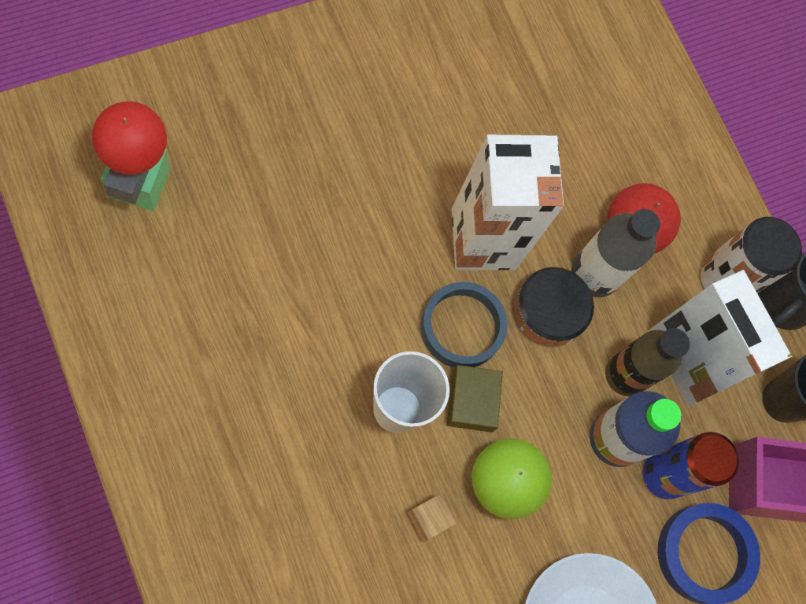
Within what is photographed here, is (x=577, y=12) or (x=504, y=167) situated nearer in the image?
(x=504, y=167)

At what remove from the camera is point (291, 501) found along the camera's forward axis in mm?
1112

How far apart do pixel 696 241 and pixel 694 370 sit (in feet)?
0.602

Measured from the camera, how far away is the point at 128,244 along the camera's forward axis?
116.6cm

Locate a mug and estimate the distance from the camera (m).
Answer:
[787, 299], 1.184 m

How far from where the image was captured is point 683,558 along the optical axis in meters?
1.149

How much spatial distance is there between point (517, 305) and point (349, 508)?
286 mm

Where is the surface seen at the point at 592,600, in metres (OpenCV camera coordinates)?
(0.198, 0.312, 1.120)

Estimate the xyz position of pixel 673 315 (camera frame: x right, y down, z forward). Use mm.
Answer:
(288, 15, 1144)

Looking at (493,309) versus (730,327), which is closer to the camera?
(730,327)

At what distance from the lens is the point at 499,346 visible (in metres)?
1.164

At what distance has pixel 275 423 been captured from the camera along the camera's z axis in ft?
3.714

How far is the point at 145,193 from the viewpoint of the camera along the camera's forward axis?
113.2cm

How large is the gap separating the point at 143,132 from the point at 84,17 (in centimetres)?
109.1

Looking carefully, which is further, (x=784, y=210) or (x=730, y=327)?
(x=784, y=210)

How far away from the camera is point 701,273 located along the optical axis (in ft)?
4.059

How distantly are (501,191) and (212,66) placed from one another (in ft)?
1.366

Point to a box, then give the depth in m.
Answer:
[506, 201], 1.020 m

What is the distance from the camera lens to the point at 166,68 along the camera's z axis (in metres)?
1.230
